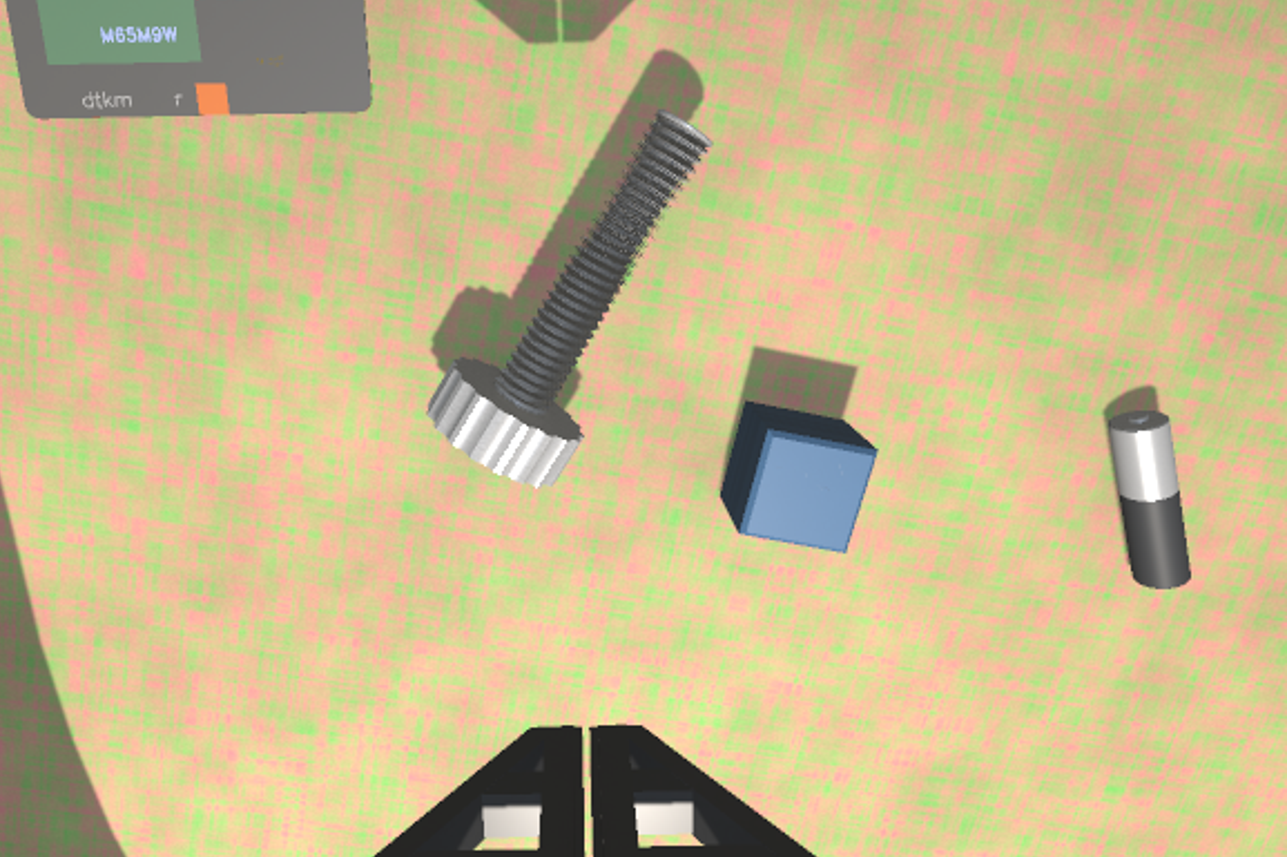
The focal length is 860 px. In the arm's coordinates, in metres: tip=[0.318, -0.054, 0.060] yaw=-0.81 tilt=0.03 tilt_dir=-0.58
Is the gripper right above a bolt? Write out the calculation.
Bolt: pixel (520, 400)
Spot straight below the gripper: (567, 442)
Error right in the picture ≈ -0.012 m
Error up in the picture ≈ 0.008 m
Picture right, in the arm's axes = (cos(yaw), sin(yaw)) = (cos(-0.81), sin(-0.81)) = (0.689, -0.724)
Picture up, in the arm's axes = (-sin(yaw), cos(yaw)) = (0.724, 0.689)
Move = error right × picture right + error up × picture up = -0.012 × (0.689, -0.724) + 0.008 × (0.724, 0.689) = (-0.002, 0.014) m
Target = tip + move = (0.318, -0.054) + (-0.002, 0.014) = (0.316, -0.040) m
Length of the move = √((-0.002)² + 0.014²) = 0.014 m
Lined up (within 0.02 m)? 0.014 < 0.02, so yes
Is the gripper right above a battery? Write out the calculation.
Battery: pixel (1149, 498)
Spot straight below the gripper: (567, 442)
Error right in the picture ≈ 0.160 m
Error up in the picture ≈ -0.028 m
Picture right, in the arm's axes = (cos(yaw), sin(yaw)) = (cos(-0.81), sin(-0.81)) = (0.689, -0.724)
Picture up, in the arm's axes = (-sin(yaw), cos(yaw)) = (0.724, 0.689)
Move = error right × picture right + error up × picture up = 0.160 × (0.689, -0.724) + (-0.028) × (0.724, 0.689) = (0.090, -0.135) m
Target = tip + move = (0.318, -0.054) + (0.090, -0.135) = (0.408, -0.189) m
Length of the move = √(0.090² + (-0.135)²) = 0.162 m
Lined up (within 0.02 m)? 0.162 ≥ 0.02, so no
